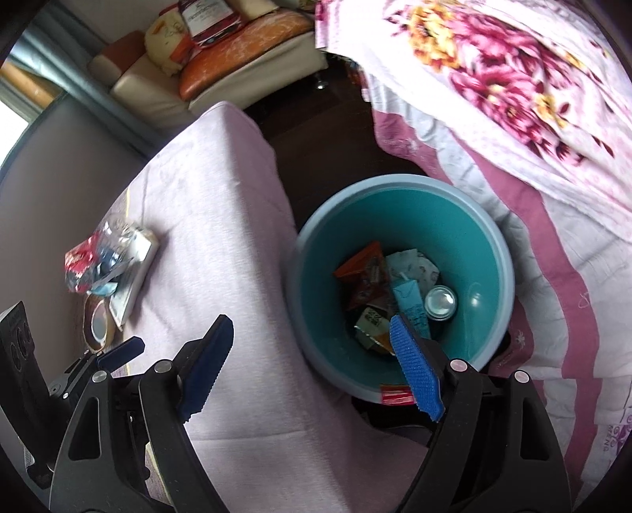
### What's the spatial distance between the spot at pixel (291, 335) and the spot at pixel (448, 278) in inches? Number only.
11.4

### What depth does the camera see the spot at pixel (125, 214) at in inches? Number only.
14.2

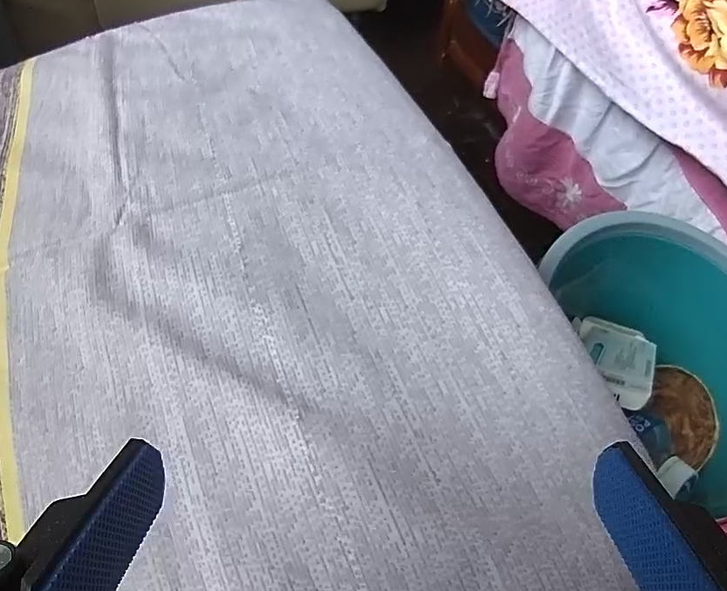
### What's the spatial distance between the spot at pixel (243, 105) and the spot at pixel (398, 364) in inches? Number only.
7.6

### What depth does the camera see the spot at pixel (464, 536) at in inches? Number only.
7.1

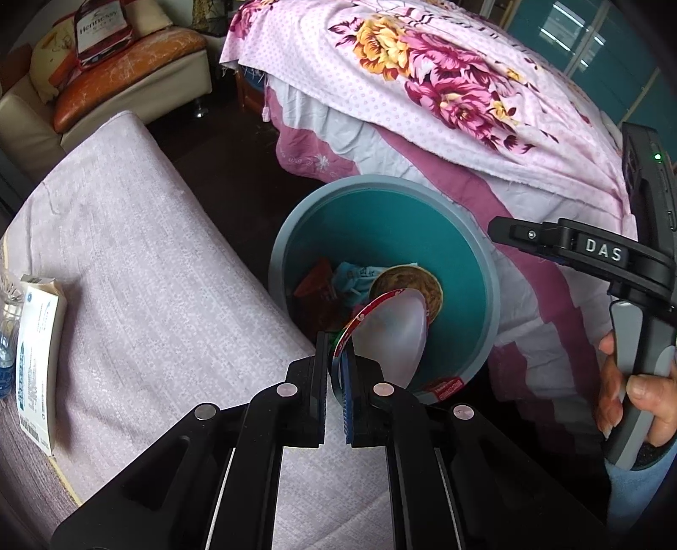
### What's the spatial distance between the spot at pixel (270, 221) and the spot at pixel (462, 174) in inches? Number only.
23.5

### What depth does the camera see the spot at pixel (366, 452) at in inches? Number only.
4.8

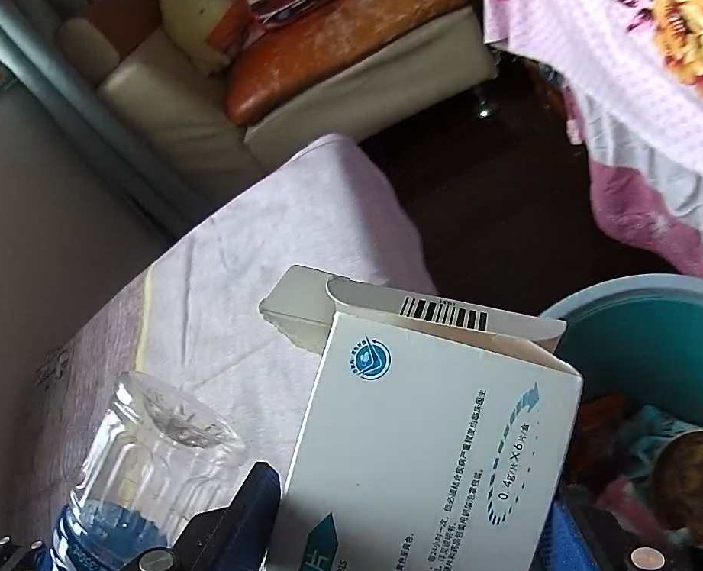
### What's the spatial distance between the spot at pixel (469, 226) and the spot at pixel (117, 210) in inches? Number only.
35.6

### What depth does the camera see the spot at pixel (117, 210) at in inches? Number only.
45.0

